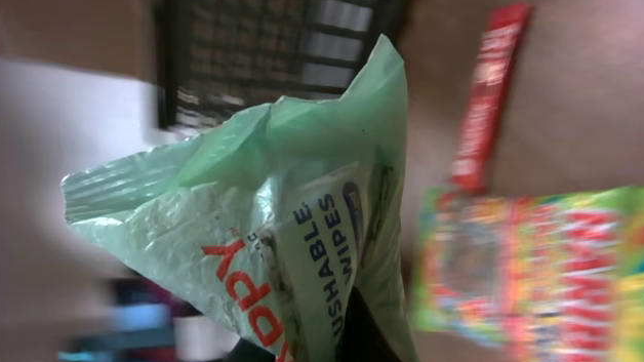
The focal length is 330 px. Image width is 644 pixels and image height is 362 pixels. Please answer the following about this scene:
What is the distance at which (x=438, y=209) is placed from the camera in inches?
12.04

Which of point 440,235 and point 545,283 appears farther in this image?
point 440,235

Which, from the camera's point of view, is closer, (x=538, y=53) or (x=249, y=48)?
(x=538, y=53)

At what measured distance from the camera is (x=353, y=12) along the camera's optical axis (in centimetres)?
38.2

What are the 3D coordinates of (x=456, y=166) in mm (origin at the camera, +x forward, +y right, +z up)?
(322, 130, 14)

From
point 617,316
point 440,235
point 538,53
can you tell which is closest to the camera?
point 617,316

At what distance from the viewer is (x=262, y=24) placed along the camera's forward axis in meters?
0.35

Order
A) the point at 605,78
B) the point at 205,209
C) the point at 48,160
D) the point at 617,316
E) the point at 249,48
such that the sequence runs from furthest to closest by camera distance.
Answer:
the point at 48,160 → the point at 249,48 → the point at 605,78 → the point at 617,316 → the point at 205,209

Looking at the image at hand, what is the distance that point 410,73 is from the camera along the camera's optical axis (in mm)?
385

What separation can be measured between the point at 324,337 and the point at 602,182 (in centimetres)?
23.6

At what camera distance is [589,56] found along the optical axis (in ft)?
0.73

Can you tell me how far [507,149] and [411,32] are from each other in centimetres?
18.9

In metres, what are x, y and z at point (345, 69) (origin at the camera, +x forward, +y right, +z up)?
(0.426, 0.030, 0.143)

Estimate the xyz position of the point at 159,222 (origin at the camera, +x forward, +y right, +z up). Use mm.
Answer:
(74, -36, -9)

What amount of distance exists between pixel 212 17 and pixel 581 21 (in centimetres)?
31.2

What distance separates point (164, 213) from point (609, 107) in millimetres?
265

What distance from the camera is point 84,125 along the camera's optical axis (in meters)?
1.30

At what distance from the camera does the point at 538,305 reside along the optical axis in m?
0.22

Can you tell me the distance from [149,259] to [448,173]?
308 mm

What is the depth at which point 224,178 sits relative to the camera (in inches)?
3.01

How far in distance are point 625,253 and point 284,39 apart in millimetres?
348

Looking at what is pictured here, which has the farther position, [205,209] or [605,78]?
[605,78]

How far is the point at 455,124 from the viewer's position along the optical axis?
0.32 metres
